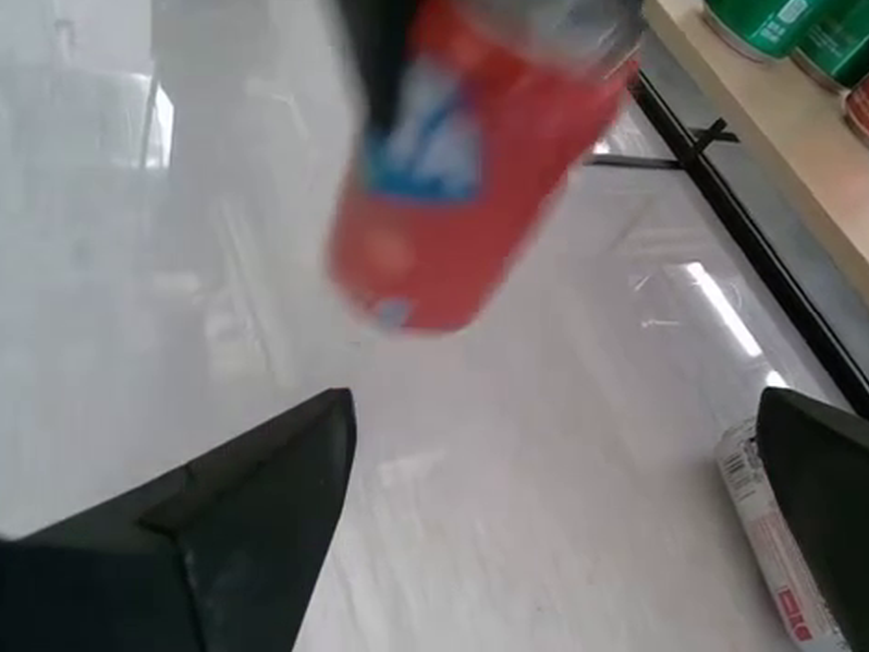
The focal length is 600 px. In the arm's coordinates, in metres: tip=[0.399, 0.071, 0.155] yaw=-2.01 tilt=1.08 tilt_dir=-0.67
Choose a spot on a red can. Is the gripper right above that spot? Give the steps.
Red can: at (511, 106)
Where the gripper would land: (363, 611)
Error right in the image ≈ -0.017 m (measured parallel to the ground, though from here the point appears right of the landing spot)
Error up in the image ≈ 0.071 m
Image right, in the arm's axes = (cos(yaw), sin(yaw)) = (cos(-2.01), sin(-2.01)) = (-0.425, -0.905)
Image up, in the arm's axes = (-sin(yaw), cos(yaw)) = (0.905, -0.425)
Move = error right × image right + error up × image up = -0.017 × (-0.425, -0.905) + 0.071 × (0.905, -0.425) = (0.071, -0.015) m
Goal = tip + move = (0.399, 0.071) + (0.071, -0.015) = (0.470, 0.056) m
Length of the move = √(0.071² + (-0.015)²) = 0.073 m
Lined up (within 0.02 m)? 0.073 ≥ 0.02, so no
